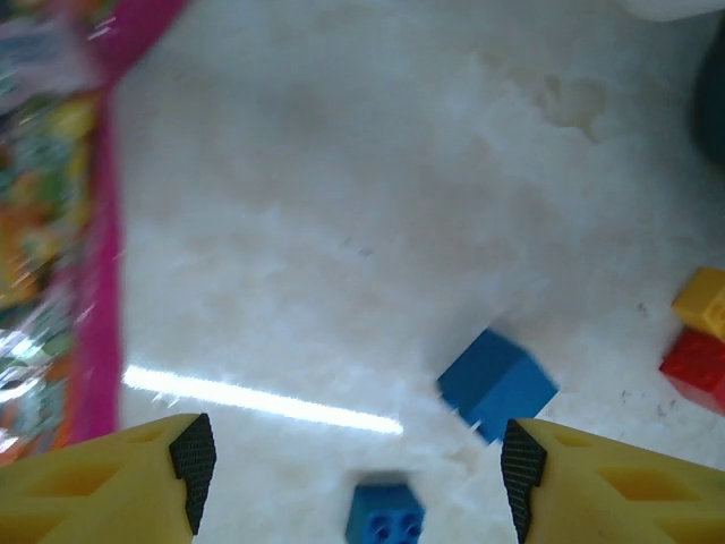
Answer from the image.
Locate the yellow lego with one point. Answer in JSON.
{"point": [702, 300]}
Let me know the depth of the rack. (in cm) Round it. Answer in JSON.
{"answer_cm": null}
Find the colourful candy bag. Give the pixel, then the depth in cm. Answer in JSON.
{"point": [51, 227], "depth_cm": 13}
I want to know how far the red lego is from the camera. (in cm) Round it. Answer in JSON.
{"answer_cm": 26}
